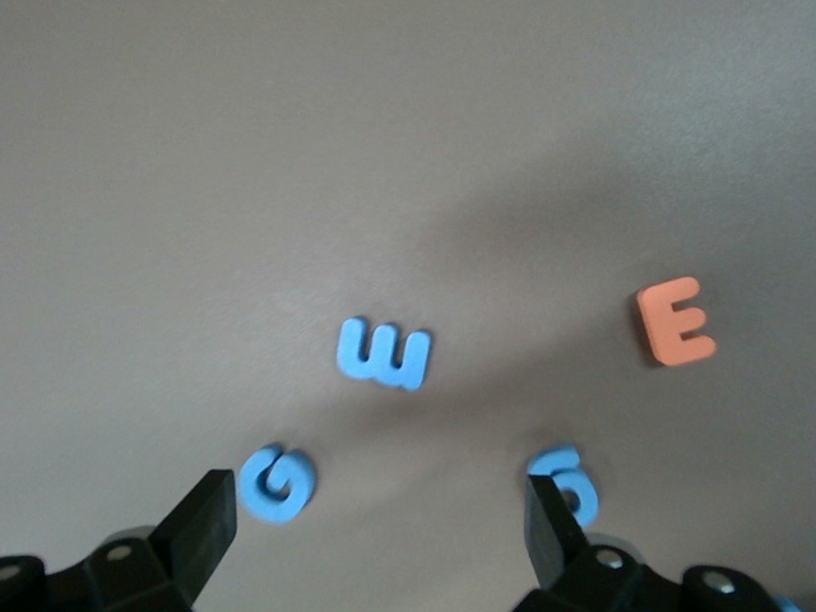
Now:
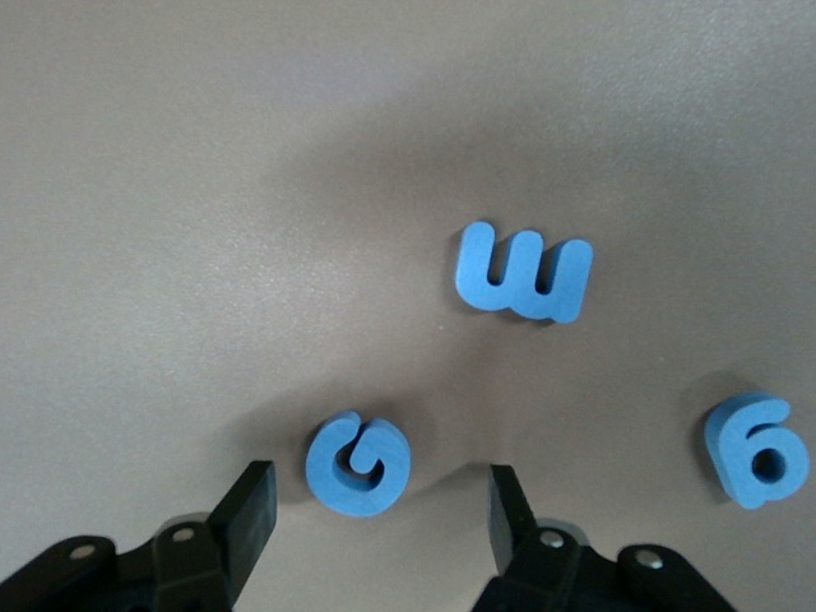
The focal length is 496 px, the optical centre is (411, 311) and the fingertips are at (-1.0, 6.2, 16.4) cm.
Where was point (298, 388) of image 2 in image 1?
[240, 426]
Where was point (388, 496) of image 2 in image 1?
[294, 507]
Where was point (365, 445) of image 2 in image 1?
[278, 470]
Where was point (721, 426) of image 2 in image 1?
[530, 469]
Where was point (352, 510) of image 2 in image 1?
[268, 517]
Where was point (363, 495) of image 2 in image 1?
[276, 506]
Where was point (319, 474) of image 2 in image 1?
[246, 489]
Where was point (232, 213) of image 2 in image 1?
[199, 307]
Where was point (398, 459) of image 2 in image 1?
[302, 480]
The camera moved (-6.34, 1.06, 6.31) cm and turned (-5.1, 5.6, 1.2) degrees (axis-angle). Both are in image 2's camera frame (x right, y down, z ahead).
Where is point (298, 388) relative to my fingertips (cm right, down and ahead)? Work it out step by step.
In image 1: (240, 426)
Lens distortion: small
With the camera's turn undone = (240, 426) rotated by (5.1, -5.6, -1.2) degrees = (189, 388)
Disparity in x = 189 − 298 = -109 px
Pixels from centre = 189 − 411 = -222 px
Depth = (focal length × move right − pixels from centre × move ahead) / disparity = (496 × (-6.34) − (-222) × 6.31) / (-109) = (-3144.64 − (-1400.82)) / (-109) = -1743.82 / (-109) = 16.0 cm
Right of the camera = (x − centre x) × depth / focal length = (298 − 411) × 16.0 / 496 = -3.6 cm
Down from the camera = (y − centre y) × depth / focal length = (388 − 311) × 16.0 / 496 = 2.5 cm
From the fingertips = (right, down, depth) − fingertips = (-3.6, 2.5, 16.0) − (-1.0, 6.2, 16.4) = (-2.6, -3.7, -0.4) cm
Would the fingertips close on that exact spot? no
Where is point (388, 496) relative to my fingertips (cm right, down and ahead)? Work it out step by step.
In image 1: (294, 507)
Lens distortion: small
With the camera's turn undone = (294, 507) rotated by (5.1, -5.6, -1.2) degrees = (250, 465)
Disparity in x = 250 − 388 = -138 px
Pixels from centre = 250 − 411 = -161 px
Depth = (focal length × move right − pixels from centre × move ahead) / disparity = (496 × (-6.34) − (-161) × 6.31) / (-138) = (-3144.64 − (-1015.91)) / (-138) = -2128.73 / (-138) = 15.4 cm
Right of the camera = (x − centre x) × depth / focal length = (388 − 411) × 15.4 / 496 = -0.7 cm
Down from the camera = (y − centre y) × depth / focal length = (496 − 311) × 15.4 / 496 = 5.7 cm
From the fingertips = (right, down, depth) − fingertips = (-0.7, 5.7, 15.4) − (-1.0, 6.2, 16.4) = (0.3, -0.5, -1.0) cm
Would the fingertips close on that exact spot? yes
